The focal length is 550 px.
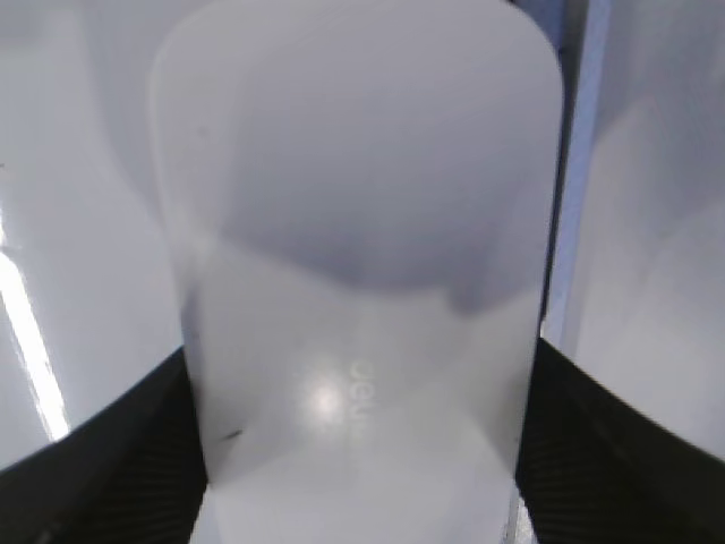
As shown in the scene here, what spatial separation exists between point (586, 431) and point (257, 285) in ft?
0.181

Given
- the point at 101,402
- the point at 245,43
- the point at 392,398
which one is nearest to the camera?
the point at 245,43

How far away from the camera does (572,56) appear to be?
0.368 ft

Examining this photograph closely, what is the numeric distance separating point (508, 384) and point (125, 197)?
0.089 meters

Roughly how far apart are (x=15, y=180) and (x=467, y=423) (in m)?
0.107

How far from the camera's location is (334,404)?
100 mm

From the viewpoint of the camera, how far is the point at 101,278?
5.18 inches

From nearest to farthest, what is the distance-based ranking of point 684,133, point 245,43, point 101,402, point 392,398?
1. point 245,43
2. point 392,398
3. point 684,133
4. point 101,402

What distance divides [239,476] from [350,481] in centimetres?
2.1

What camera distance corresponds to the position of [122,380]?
0.146 metres

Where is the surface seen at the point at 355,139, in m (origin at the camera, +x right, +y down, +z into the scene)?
(-0.001, -0.016, 0.082)

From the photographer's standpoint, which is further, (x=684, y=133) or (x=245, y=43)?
(x=684, y=133)

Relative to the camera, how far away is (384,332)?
0.311 ft

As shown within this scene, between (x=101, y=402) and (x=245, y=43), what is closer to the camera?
(x=245, y=43)

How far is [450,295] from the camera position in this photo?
0.093m

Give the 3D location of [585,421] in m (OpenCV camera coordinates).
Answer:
(0.033, 0.025, 0.084)

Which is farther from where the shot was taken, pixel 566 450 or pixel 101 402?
pixel 101 402

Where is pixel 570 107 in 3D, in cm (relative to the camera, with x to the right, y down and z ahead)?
(4.4, -3.1, 11.9)

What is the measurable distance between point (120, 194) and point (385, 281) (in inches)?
2.65

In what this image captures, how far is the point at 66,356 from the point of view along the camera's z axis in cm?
14.1

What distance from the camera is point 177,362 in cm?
10.2

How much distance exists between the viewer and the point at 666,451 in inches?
2.94

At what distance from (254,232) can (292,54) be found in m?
0.027
